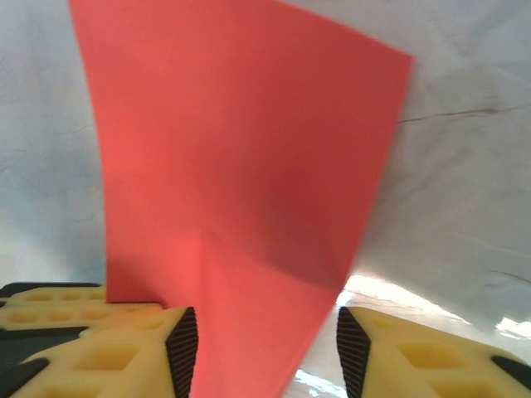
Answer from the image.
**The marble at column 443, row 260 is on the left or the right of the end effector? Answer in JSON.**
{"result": "right"}

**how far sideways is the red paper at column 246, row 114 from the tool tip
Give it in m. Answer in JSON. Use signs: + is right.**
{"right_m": -0.007}

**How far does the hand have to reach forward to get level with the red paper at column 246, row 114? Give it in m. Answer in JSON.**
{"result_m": 0.049}

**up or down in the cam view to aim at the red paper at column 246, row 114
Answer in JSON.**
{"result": "up"}

